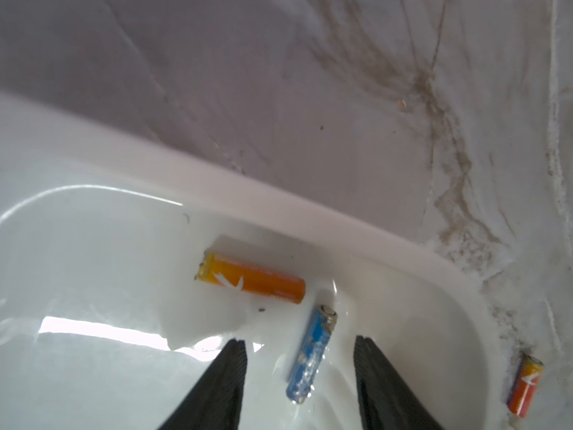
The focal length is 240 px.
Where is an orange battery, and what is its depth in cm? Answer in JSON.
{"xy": [252, 281], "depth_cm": 9.9}
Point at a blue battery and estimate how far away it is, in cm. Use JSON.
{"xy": [312, 353], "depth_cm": 11.4}
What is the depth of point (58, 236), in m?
0.080
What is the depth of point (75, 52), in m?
0.074
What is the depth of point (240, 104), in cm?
9.1
